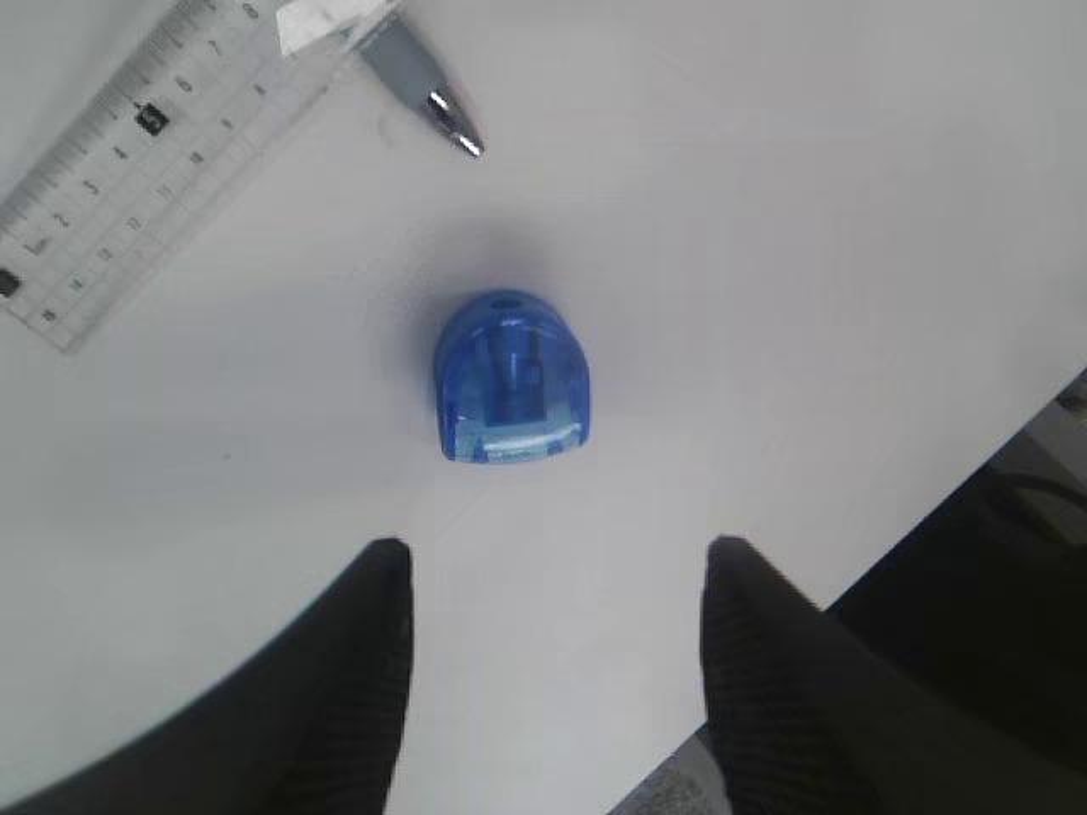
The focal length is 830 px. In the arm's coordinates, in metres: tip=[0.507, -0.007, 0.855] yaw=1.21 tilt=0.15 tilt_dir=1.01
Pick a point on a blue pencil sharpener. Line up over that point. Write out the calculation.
Blue pencil sharpener: at (512, 369)
Spot straight below the gripper: (509, 389)
Gap right in the picture ≈ 0.000 m
Gap up in the picture ≈ 0.005 m
Picture right, in the arm's axes = (cos(yaw), sin(yaw)) = (cos(1.21), sin(1.21)) = (0.353, 0.936)
Picture up, in the arm's axes = (-sin(yaw), cos(yaw)) = (-0.936, 0.353)
Move = gap right · picture right + gap up · picture up = 0.000 · (0.353, 0.936) + 0.005 · (-0.936, 0.353) = (-0.005, 0.002) m
Goal = tip + move = (0.507, -0.007) + (-0.005, 0.002) = (0.502, -0.005) m
Length of the move = √((-0.005)² + 0.002²) = 0.005 m
Lined up already (within 0.02 m)? 0.005 < 0.02, so yes
